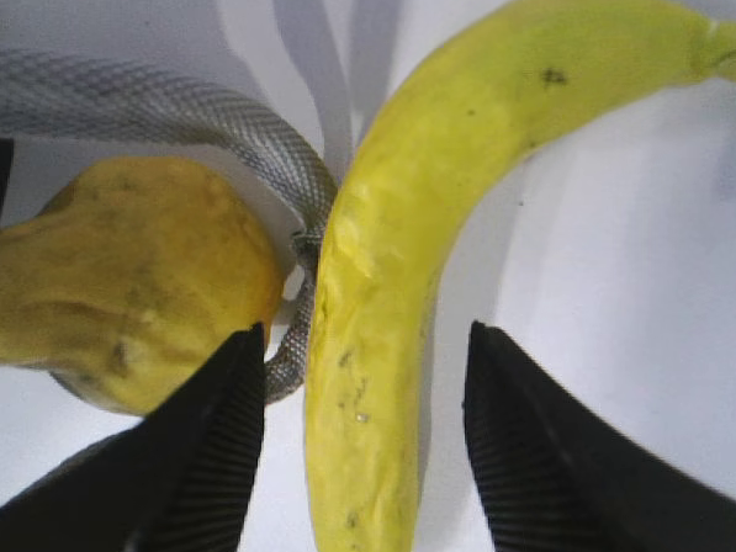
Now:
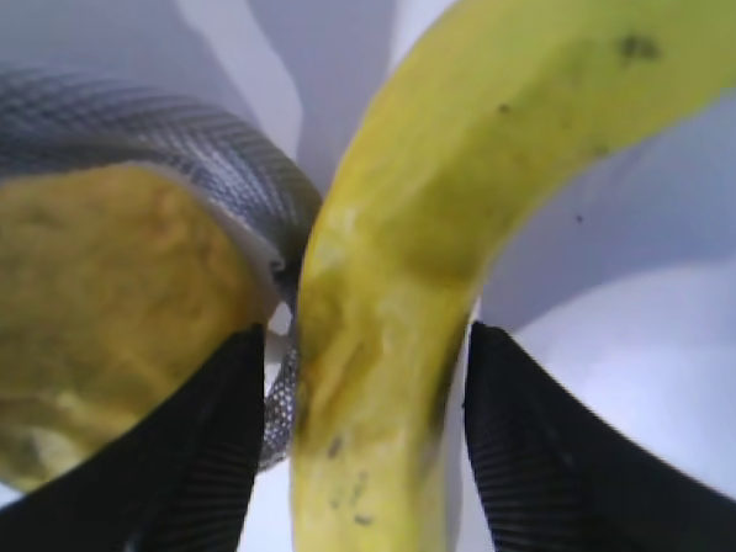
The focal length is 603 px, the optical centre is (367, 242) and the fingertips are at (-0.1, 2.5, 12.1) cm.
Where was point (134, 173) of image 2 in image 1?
[190, 160]
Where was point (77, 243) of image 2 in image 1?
[154, 205]
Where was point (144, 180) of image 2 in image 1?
[196, 167]
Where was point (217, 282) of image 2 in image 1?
[252, 243]
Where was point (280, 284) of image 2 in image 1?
[297, 251]
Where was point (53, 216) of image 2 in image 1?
[136, 185]
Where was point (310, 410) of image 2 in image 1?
[326, 331]
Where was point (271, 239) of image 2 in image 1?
[299, 210]
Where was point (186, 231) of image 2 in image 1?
[229, 205]
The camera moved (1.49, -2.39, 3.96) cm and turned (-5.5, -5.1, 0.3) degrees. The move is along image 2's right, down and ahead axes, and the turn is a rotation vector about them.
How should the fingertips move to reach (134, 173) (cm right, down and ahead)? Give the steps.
Same point in image 1: (190, 160)
Lens distortion: small
Corrected for the turn = (190, 160) rotated by (5.5, 5.1, -0.3) degrees = (244, 103)
Parallax in x = 244 − 134 = 110 px
Pixels from centre = 244 − 367 = -123 px
Depth = (focal length × move right − pixels from centre × move ahead) / parallax = (603 × 1.49 − (-123) × 3.96) / 110 = (898.47 − (-487.08)) / 110 = 1385.55 / 110 = 12.6 cm
Right of the camera = (x − centre x) × depth / focal length = (134 − 367) × 12.6 / 603 = -4.9 cm
Down from the camera = (y − centre y) × depth / focal length = (173 − 242) × 12.6 / 603 = -1.4 cm
From the fingertips = (right, down, depth) − fingertips = (-4.9, -1.4, 12.6) − (-0.1, 2.5, 12.1) = (-4.8, -3.9, 0.5) cm
Would closing now pinch that exact spot? no
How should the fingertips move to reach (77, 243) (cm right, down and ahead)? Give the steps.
Same point in image 1: (154, 205)
Lens distortion: small
Corrected for the turn = (154, 205) rotated by (5.5, 5.1, -0.3) degrees = (211, 149)
Parallax in x = 211 − 77 = 134 px
Pixels from centre = 211 − 367 = -156 px
Depth = (focal length × move right − pixels from centre × move ahead) / parallax = (603 × 1.49 − (-156) × 3.96) / 134 = (898.47 − (-617.76)) / 134 = 1516.23 / 134 = 11.3 cm
Right of the camera = (x − centre x) × depth / focal length = (77 − 367) × 11.3 / 603 = -5.4 cm
Down from the camera = (y − centre y) × depth / focal length = (243 − 242) × 11.3 / 603 = 0.0 cm
From the fingertips = (right, down, depth) − fingertips = (-5.4, 0.0, 11.3) − (-0.1, 2.5, 12.1) = (-5.3, -2.5, -0.8) cm
Would closing now pinch that exact spot? no
